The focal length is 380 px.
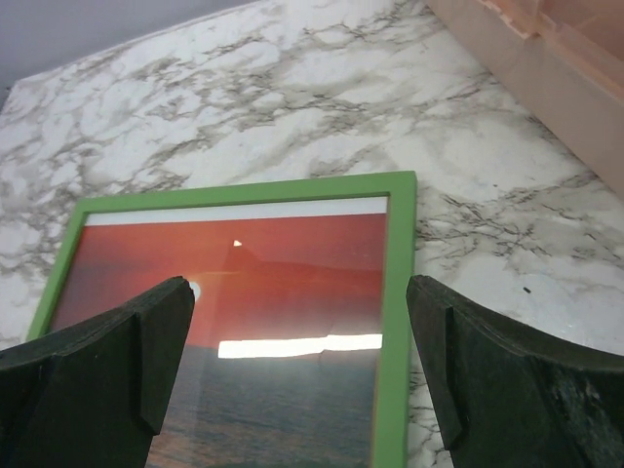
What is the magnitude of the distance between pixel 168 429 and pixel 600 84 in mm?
422

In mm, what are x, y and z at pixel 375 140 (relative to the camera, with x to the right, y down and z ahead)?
(62, -97, 390)

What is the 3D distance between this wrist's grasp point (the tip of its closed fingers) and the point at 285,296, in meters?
0.205

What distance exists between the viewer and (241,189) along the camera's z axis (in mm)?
408

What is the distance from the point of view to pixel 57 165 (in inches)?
23.26

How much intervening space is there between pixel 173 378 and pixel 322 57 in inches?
17.06

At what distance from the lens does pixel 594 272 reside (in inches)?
10.90

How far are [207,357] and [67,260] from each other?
0.245m

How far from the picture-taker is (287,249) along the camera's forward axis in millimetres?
366

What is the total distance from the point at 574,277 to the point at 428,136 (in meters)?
0.175

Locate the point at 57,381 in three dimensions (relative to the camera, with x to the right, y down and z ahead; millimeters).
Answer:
(-48, 27, 71)

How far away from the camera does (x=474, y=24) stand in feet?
1.092

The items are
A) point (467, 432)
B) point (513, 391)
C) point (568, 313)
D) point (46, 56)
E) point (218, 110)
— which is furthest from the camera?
point (46, 56)

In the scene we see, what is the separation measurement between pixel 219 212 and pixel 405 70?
252 millimetres

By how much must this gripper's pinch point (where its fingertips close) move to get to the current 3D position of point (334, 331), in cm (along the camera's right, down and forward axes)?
(2.3, 6.1, 17.4)

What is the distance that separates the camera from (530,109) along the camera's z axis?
32.8 centimetres

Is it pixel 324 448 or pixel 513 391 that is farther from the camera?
pixel 324 448

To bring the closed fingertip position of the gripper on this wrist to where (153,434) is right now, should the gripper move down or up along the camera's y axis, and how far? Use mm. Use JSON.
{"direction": "down", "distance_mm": 40}

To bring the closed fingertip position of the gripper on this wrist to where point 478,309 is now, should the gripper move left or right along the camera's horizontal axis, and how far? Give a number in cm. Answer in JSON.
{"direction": "right", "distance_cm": 5.1}

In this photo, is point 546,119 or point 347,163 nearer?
point 546,119

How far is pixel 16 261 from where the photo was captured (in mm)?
536

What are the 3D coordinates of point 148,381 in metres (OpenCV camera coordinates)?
(-0.048, 0.042, 0.109)

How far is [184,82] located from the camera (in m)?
0.550

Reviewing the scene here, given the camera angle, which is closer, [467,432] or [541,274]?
[467,432]

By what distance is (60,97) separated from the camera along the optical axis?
0.668 metres

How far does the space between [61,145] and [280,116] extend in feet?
1.295

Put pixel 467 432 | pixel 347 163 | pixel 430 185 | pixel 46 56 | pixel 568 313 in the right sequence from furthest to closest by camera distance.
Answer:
pixel 46 56, pixel 347 163, pixel 430 185, pixel 568 313, pixel 467 432
